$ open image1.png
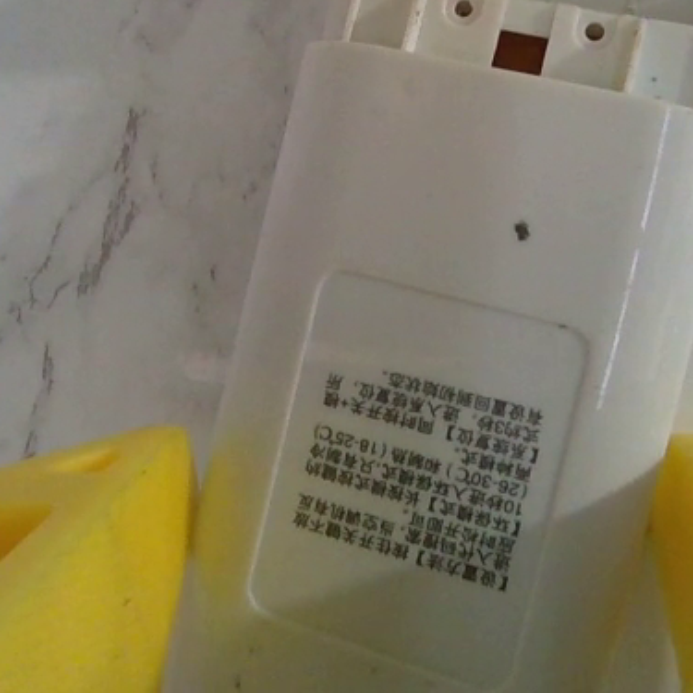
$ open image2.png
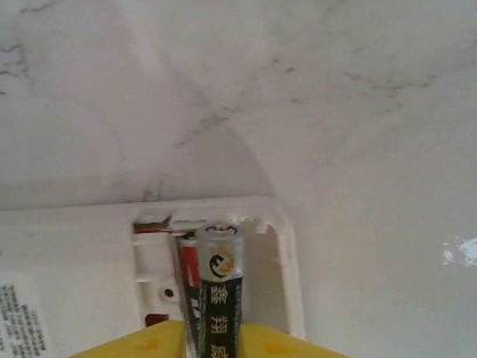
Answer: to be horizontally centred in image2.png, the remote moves right.
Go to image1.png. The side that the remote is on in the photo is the right.
